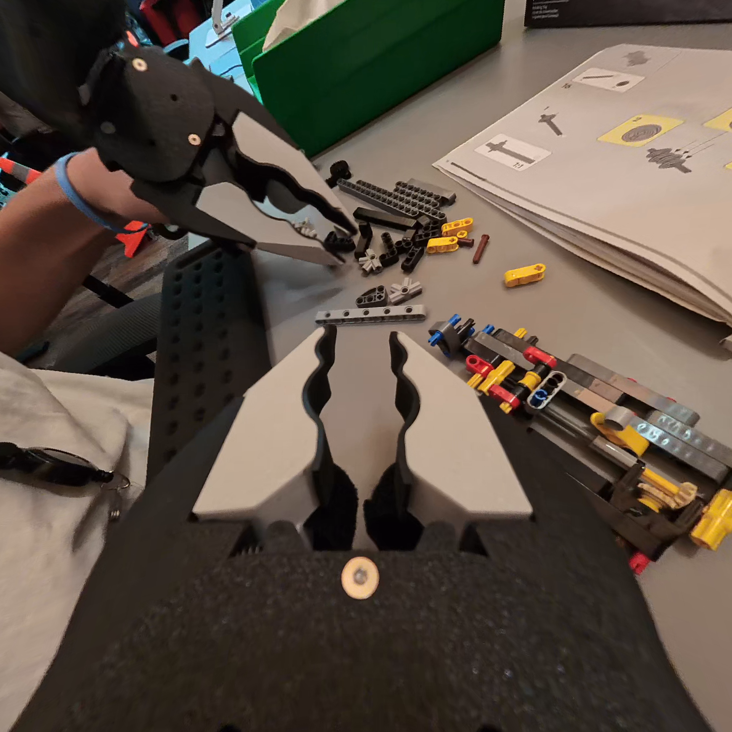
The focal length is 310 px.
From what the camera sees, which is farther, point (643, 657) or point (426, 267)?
point (426, 267)

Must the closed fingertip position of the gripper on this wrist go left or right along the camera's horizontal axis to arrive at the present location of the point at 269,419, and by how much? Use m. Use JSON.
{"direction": "left", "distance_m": 0.026}

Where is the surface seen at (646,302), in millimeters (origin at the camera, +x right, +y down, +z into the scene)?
(156, -35, 171)

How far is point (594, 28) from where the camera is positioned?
1.005ft

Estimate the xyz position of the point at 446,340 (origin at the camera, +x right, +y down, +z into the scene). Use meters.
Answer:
(0.046, -0.015, 0.176)

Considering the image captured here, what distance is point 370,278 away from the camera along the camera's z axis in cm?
25.2

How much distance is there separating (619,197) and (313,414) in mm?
235

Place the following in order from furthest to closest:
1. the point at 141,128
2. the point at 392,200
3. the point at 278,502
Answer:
1. the point at 392,200
2. the point at 141,128
3. the point at 278,502

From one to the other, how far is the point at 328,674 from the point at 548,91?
42.0 centimetres

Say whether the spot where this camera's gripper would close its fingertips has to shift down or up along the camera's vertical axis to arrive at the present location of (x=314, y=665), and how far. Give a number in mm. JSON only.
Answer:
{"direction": "down", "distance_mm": 55}

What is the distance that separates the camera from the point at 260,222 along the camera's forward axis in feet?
0.680

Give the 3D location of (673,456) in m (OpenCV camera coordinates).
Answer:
(0.130, 0.038, 0.130)

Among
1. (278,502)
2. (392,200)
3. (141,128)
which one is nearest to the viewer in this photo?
(278,502)

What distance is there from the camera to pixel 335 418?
0.665 ft

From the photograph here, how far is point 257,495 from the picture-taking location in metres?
0.066

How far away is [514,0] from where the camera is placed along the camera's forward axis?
0.391 m

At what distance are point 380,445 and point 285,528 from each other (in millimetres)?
128

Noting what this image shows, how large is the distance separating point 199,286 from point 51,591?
0.234 m

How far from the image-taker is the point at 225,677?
0.131ft

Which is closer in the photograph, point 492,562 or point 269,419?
point 492,562

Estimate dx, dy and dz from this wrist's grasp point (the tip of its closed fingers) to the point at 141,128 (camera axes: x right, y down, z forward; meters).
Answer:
(-0.127, -0.121, 0.023)

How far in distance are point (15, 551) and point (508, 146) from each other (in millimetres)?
422

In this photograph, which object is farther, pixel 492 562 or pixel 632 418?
pixel 632 418

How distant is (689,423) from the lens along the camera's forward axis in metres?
0.134

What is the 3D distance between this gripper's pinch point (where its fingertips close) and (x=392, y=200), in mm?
183

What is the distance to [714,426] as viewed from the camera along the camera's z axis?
13.7 centimetres
